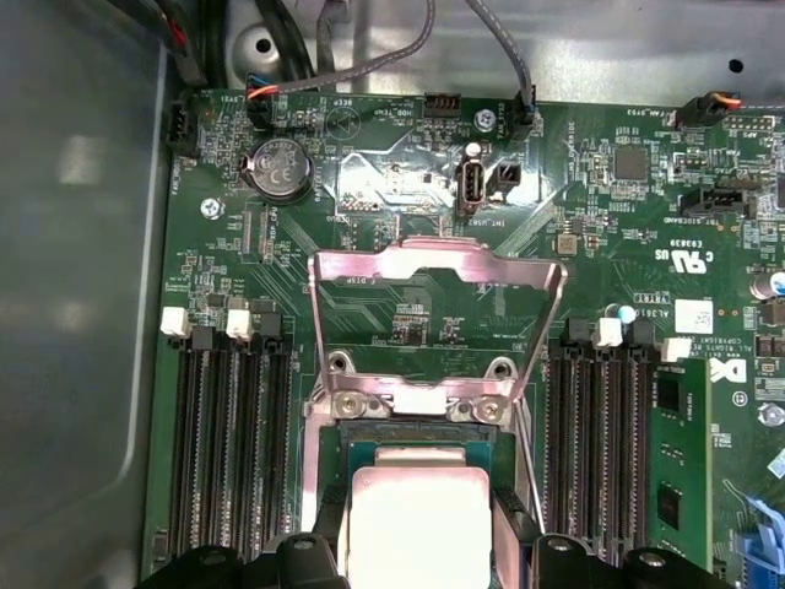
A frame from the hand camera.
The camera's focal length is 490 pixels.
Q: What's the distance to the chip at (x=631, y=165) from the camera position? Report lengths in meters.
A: 0.171 m
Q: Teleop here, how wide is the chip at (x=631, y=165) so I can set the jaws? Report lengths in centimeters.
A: 1.1 cm
